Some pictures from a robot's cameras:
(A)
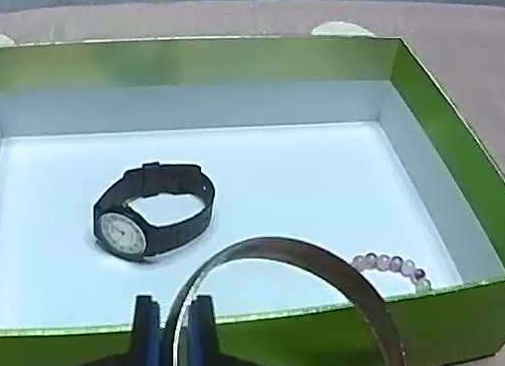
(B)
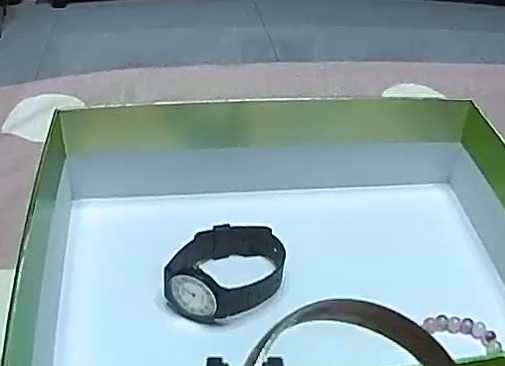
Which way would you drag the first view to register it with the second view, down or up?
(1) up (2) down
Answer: (2)
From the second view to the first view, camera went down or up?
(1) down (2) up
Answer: (1)
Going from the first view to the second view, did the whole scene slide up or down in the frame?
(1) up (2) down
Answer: (2)
